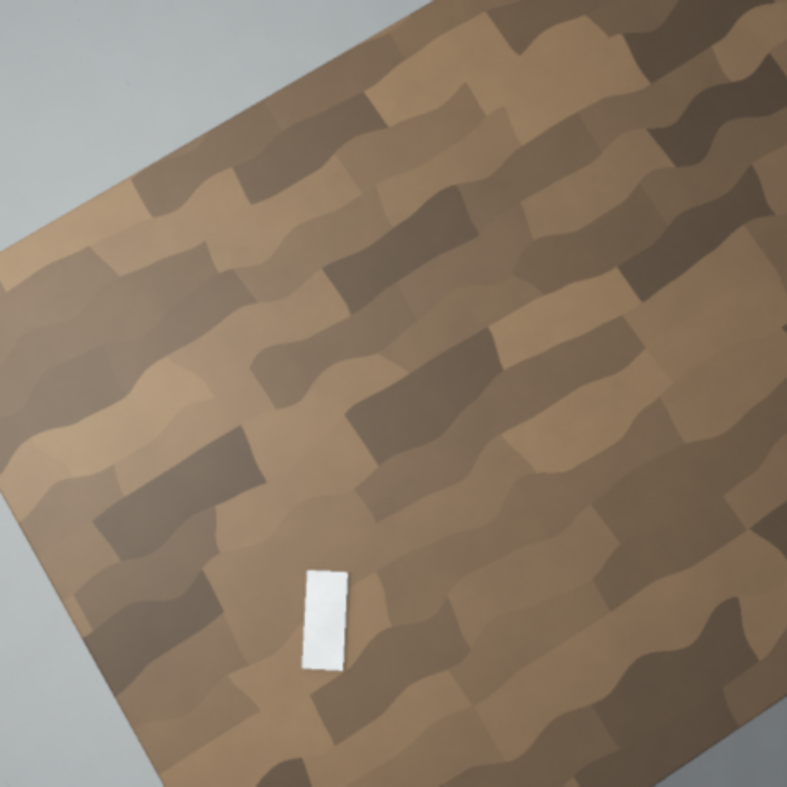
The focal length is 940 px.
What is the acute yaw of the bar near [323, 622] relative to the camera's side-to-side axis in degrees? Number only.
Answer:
88
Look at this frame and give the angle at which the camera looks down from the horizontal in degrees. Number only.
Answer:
79
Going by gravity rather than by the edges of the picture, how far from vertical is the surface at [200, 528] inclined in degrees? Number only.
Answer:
90
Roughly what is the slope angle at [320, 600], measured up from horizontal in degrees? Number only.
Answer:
0
